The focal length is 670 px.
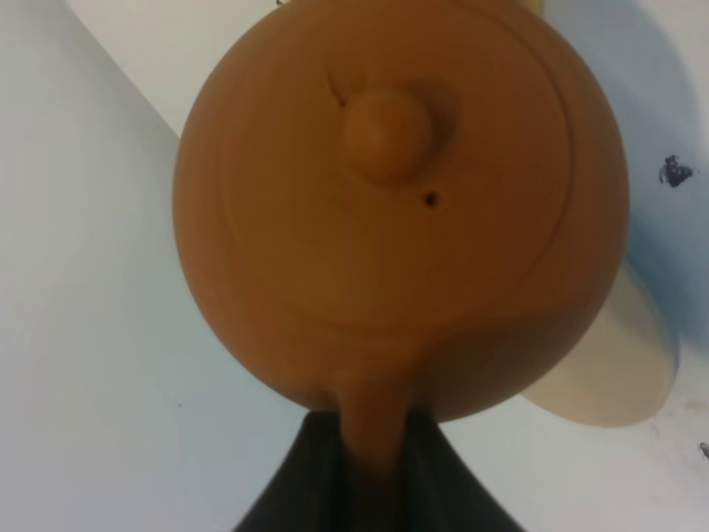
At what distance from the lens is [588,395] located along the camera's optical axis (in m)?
0.28

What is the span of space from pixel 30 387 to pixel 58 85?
18.5 centimetres

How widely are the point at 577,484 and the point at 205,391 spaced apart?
246 mm

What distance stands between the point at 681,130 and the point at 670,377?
0.10m

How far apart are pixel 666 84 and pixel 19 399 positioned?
1.303 feet

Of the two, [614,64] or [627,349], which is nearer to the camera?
[614,64]

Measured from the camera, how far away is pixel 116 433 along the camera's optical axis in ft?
1.45

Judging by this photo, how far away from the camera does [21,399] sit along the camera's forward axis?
418 mm

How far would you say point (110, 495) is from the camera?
440mm

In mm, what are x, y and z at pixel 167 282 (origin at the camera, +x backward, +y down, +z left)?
(-450, 14, 123)

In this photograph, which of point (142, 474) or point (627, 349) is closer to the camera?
point (627, 349)

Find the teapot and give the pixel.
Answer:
(399, 200)

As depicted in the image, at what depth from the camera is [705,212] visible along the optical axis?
0.19m

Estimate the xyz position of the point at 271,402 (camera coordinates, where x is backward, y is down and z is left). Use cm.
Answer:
(-48.2, 10.1, 5.7)

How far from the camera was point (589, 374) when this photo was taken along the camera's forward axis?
0.27 metres

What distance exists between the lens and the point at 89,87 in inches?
16.64

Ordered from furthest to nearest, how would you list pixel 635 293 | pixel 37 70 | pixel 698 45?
1. pixel 37 70
2. pixel 635 293
3. pixel 698 45

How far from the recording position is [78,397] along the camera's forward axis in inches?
16.97
